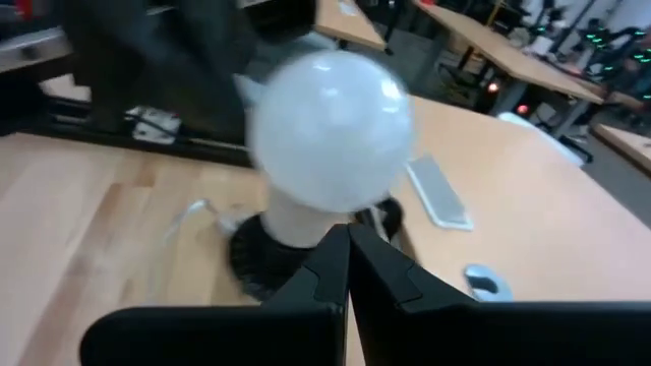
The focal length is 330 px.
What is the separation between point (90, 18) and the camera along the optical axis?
12.6 cm

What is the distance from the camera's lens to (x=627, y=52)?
2.909m

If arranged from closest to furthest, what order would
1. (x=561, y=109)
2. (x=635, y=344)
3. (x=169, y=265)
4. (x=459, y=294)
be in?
(x=635, y=344) < (x=459, y=294) < (x=169, y=265) < (x=561, y=109)

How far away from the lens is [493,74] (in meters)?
3.208

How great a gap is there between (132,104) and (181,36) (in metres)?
0.049

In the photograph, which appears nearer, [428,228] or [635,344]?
[635,344]

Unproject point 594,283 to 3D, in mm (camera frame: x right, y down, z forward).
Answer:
(480, 180, 577)

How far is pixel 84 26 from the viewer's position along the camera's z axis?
0.129 meters

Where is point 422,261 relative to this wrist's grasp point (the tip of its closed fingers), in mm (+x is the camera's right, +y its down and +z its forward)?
(133, 98, 368)

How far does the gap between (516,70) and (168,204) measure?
2.423 m

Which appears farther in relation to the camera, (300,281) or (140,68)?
(140,68)

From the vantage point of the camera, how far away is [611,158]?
3.129m

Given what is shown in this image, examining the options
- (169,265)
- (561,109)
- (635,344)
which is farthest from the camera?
(561,109)

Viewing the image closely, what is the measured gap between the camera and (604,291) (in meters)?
0.569

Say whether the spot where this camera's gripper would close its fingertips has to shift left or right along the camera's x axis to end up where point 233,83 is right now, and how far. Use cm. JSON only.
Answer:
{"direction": "left", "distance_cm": 4.4}

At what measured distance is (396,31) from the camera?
13.639 feet

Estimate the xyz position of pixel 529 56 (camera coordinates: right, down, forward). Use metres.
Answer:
(1.767, -1.070, 2.800)

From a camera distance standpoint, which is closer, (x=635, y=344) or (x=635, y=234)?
(x=635, y=344)

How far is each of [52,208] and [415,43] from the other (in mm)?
4657

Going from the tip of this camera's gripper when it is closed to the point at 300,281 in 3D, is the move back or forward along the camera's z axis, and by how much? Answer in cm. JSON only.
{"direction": "back", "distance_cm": 4.2}

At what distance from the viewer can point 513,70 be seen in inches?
84.18

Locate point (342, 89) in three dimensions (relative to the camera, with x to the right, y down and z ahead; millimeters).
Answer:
(6, -30, 108)

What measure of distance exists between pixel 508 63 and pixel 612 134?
110.0 centimetres

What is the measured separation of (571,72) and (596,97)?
0.378 m

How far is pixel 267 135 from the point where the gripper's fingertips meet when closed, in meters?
0.045

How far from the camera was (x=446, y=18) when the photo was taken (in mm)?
2995

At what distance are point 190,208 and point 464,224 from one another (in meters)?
0.446
